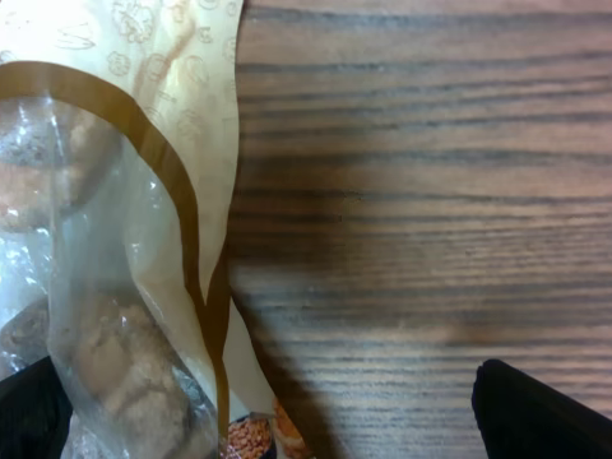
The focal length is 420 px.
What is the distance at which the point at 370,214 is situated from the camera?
0.344 feet

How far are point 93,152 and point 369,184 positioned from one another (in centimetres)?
6.6

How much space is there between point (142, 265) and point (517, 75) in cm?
9.7

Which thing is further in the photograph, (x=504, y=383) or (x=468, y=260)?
(x=468, y=260)

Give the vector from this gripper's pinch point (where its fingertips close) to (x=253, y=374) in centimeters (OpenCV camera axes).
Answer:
(-0.7, 0.3, 1.2)

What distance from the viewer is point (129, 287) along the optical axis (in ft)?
0.301

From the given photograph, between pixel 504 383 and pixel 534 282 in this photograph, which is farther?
pixel 534 282

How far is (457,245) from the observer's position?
107mm

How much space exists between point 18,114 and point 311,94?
0.070 m

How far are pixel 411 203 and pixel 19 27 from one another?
0.336ft

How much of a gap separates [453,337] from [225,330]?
0.060 m

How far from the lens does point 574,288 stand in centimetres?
11.0

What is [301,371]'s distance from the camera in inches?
4.46

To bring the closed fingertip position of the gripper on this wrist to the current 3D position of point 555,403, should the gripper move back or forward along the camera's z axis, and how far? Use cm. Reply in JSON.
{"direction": "back", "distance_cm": 2.2}

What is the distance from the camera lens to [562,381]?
11.5 centimetres

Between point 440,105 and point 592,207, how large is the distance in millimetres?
45

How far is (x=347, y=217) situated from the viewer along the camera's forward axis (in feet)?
0.344

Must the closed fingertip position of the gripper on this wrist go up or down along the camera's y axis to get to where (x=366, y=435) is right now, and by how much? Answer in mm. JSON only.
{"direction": "down", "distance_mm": 24}

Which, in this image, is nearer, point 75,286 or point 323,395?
point 75,286

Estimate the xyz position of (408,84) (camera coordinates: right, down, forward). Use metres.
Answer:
(0.024, -0.034, 0.099)

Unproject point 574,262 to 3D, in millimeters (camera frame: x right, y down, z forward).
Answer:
(67, 8, 108)

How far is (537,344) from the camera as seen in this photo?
11.3 centimetres

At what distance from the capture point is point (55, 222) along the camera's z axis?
0.306 feet

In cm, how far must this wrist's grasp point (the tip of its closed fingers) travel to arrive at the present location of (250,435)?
1.8

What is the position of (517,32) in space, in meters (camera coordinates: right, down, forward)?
(0.048, -0.045, 0.097)
